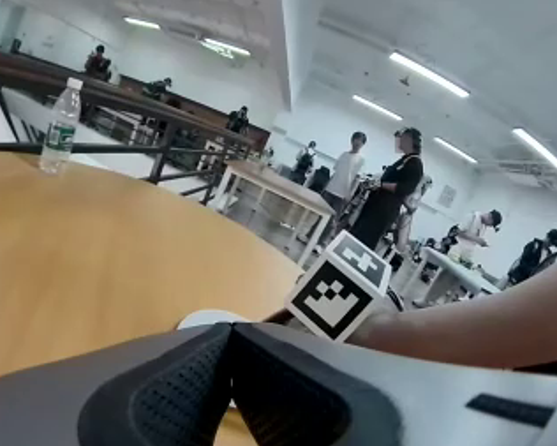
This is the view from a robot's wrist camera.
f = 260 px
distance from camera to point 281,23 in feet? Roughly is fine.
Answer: Close to 7 ft.
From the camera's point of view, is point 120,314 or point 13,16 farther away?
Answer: It's point 13,16.
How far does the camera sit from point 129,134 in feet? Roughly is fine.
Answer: Looks like 13 ft.
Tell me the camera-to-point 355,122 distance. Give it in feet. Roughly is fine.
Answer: Roughly 18 ft from the viewpoint.
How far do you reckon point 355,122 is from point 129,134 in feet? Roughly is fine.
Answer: roughly 15 ft
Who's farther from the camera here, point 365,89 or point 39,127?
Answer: Point 365,89.
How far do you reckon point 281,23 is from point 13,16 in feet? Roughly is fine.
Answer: It's about 18 ft.
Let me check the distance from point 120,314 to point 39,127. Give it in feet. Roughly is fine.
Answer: Best guess: 18 ft.
